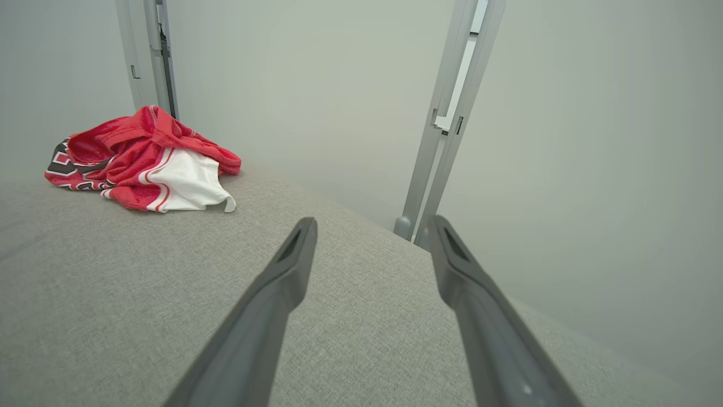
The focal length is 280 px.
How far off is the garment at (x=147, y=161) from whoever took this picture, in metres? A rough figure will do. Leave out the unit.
0.36

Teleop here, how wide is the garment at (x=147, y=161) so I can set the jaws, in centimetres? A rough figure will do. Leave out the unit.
20

